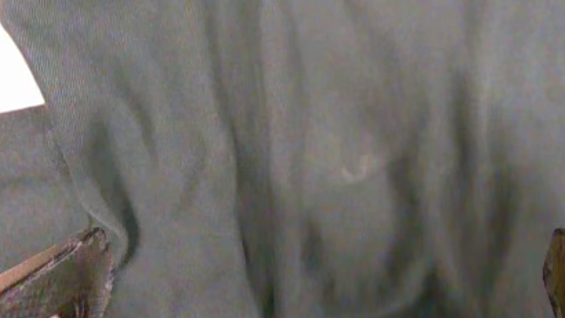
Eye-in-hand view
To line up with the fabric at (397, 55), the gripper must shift right.
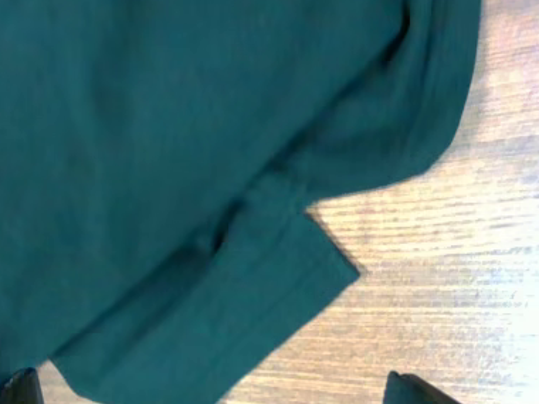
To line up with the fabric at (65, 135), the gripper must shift left.
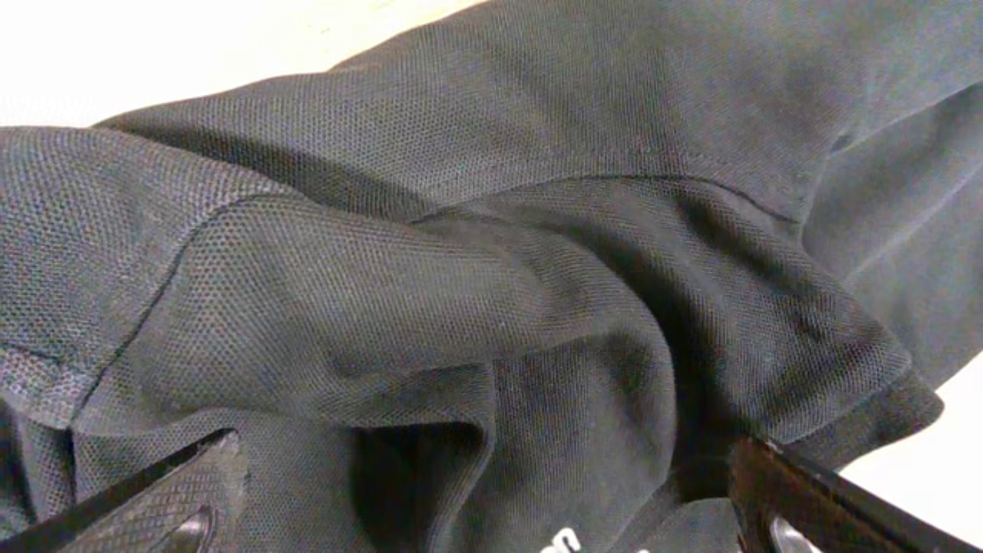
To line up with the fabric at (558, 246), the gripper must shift right.
